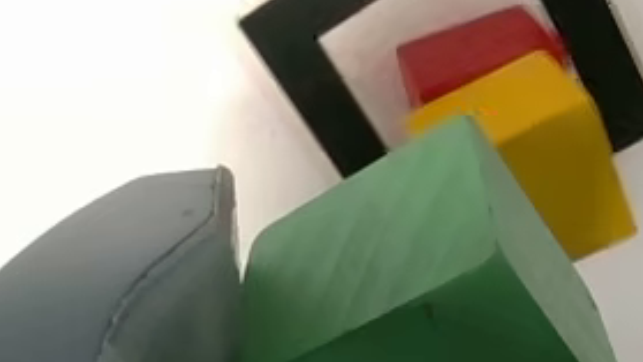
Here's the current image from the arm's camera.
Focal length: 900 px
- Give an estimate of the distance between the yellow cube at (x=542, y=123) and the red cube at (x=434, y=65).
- About 2.2 inches.
